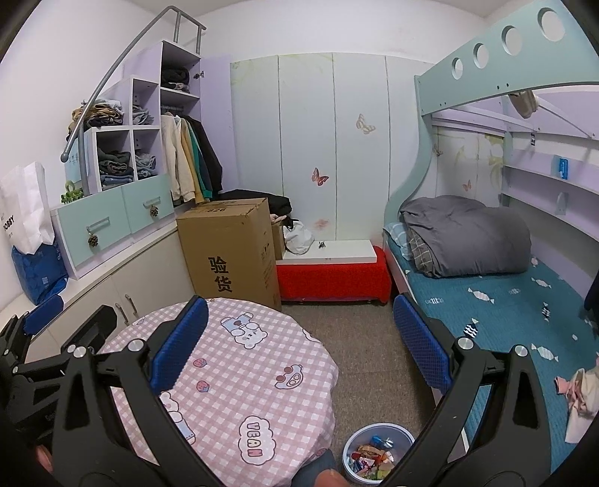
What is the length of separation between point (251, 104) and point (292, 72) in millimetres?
394

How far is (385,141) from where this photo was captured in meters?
1.510

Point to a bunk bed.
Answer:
(498, 299)

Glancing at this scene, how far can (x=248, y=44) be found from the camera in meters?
1.348

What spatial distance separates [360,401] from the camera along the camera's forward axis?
0.877m

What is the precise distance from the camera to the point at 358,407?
0.845m

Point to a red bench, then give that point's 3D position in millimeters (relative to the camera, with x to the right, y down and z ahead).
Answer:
[333,277], at (215, 312, 1528)

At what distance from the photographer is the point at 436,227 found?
1.161m

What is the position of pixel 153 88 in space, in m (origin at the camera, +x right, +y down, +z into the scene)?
(-0.883, -0.855, 0.977)

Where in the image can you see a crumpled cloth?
(580, 397)

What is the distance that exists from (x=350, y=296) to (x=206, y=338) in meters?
1.244

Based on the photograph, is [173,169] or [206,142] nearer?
[173,169]

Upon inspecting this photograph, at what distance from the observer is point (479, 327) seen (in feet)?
2.298

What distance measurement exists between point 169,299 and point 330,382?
101.6 centimetres

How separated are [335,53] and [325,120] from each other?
564 mm

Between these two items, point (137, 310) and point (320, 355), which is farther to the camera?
point (137, 310)

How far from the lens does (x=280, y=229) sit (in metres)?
1.534

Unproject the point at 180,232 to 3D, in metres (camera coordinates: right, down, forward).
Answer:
(-0.650, 0.006, 1.132)

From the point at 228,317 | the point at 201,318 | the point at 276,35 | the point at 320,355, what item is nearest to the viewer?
the point at 201,318

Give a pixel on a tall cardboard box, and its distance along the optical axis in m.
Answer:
(230,248), 1.128 m

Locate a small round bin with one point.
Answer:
[376,454]

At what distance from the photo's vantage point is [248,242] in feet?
3.635
